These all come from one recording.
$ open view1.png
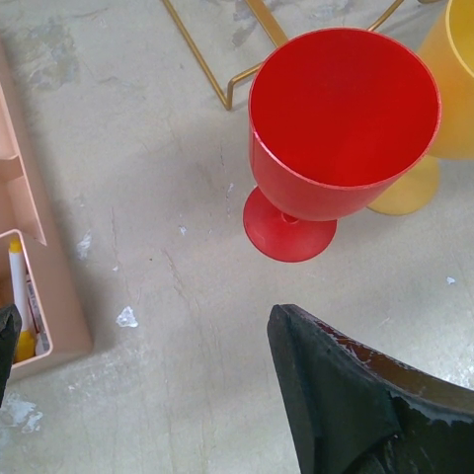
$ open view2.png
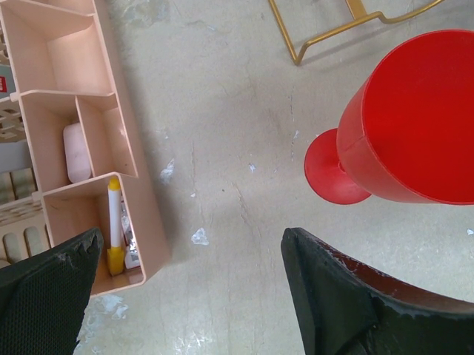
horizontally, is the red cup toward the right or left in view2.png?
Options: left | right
right
